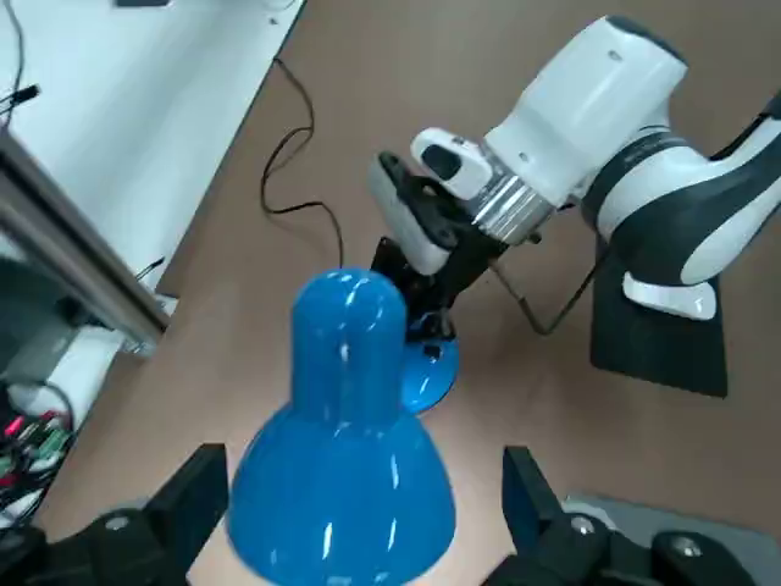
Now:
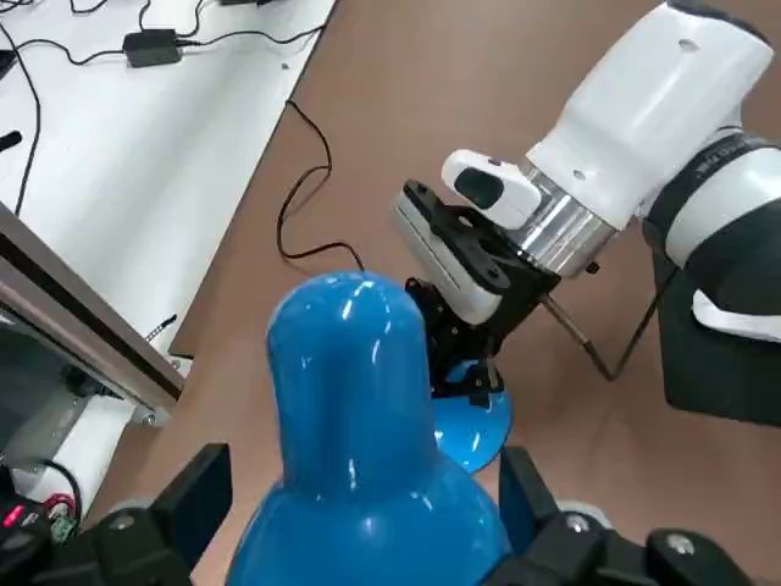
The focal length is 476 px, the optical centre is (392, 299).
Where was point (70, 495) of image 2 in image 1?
[64, 412]
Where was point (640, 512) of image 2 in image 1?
[560, 448]
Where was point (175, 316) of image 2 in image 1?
[162, 259]
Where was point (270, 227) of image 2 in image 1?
[254, 182]
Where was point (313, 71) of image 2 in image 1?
[299, 31]
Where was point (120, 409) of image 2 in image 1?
[110, 339]
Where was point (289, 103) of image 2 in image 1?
[276, 60]
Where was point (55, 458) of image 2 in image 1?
[50, 379]
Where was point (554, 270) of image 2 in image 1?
[502, 238]
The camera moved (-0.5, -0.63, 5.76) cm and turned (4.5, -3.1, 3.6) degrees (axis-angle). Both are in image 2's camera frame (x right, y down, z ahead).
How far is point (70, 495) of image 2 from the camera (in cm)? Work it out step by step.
In image 1: (64, 412)
Lens distortion: small
Corrected for the turn = (64, 412) rotated by (-4.5, 3.1, -3.6) degrees = (102, 467)
Parallax in x = 102 - 70 = 32 px
Pixels from centre = 102 - 392 = -290 px
Depth = (focal length × move right - pixels from centre × move ahead) / parallax = (476 × (-0.5) - (-290) × 5.76) / 32 = (-238 - (-1670.4)) / 32 = 1432.4 / 32 = 44.8 cm
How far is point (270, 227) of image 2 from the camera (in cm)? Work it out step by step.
In image 1: (254, 182)
Lens distortion: small
Corrected for the turn = (254, 182) rotated by (-4.5, 3.1, -3.6) degrees = (278, 230)
Parallax in x = 278 - 270 = 8 px, too small to triangulate
Estimated depth ≈ 61.4 cm
